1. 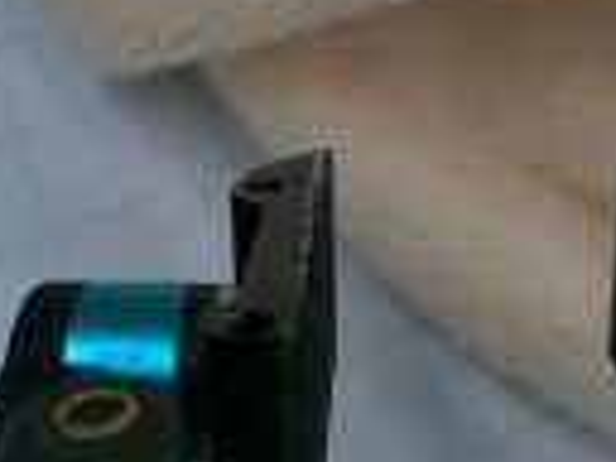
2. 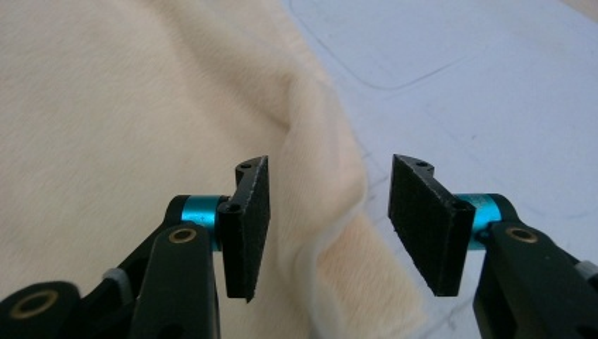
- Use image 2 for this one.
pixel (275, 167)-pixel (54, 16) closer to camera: pixel (275, 167)
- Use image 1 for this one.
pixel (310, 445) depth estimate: 82 mm
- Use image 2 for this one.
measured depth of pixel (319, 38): 255 mm
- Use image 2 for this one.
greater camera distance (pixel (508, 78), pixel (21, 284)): pixel (508, 78)
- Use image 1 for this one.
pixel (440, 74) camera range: 167 mm
